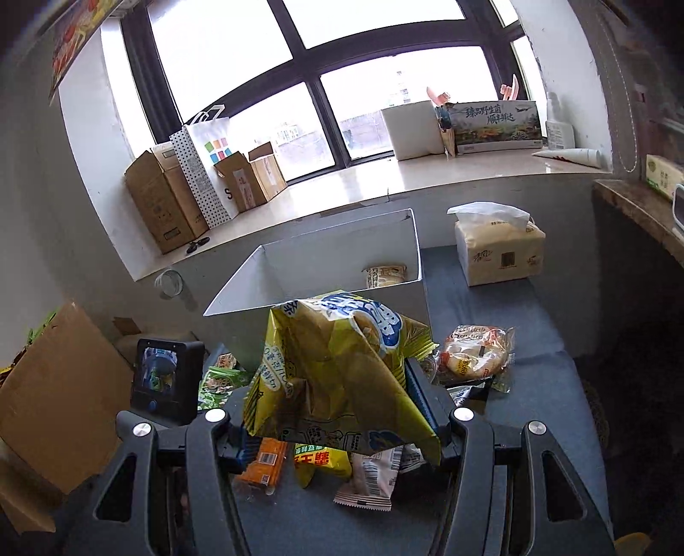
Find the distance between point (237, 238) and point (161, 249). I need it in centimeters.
57.7 centimeters
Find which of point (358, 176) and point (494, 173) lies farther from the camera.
point (358, 176)
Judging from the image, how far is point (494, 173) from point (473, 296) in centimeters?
26.7 centimeters
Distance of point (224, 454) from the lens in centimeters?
6.2 centimeters
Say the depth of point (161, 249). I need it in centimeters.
89.4 centimeters
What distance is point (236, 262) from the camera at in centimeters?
62.5 centimeters
